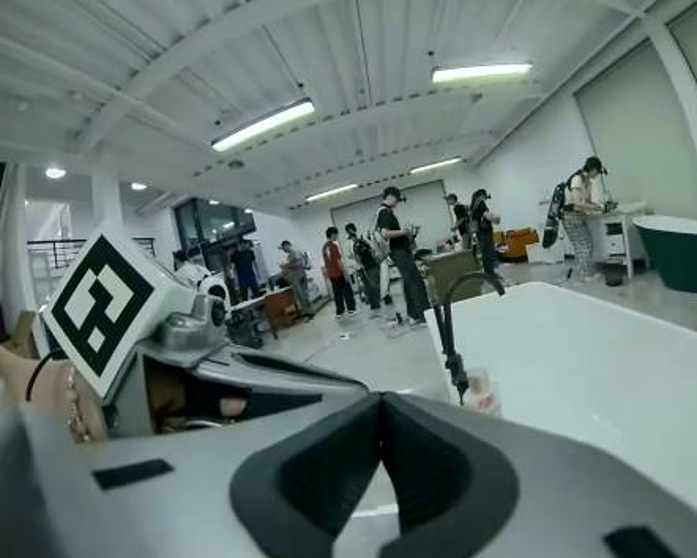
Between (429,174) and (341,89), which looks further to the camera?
(429,174)

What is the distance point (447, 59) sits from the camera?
201.2 centimetres

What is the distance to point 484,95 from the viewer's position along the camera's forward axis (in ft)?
8.526

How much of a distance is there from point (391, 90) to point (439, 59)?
734 millimetres

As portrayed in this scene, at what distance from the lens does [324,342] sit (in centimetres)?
332.8

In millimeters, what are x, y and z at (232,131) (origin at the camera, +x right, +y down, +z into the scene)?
(-1313, -1600, 2287)

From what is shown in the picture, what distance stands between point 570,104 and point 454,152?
2.586 m

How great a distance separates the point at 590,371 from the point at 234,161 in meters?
3.952

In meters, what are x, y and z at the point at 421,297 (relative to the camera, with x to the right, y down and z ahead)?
(0.869, 0.219, 2.725)

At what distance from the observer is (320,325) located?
4.289 m

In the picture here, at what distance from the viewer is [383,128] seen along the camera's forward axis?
3570mm

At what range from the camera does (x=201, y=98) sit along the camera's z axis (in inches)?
75.84

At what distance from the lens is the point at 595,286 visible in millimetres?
1934

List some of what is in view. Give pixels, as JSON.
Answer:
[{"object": "bottle", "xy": [481, 390]}]

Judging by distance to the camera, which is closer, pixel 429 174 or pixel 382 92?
pixel 382 92

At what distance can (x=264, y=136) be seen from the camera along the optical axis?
9.974 feet

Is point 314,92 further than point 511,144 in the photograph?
No

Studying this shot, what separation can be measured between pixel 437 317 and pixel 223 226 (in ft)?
21.345
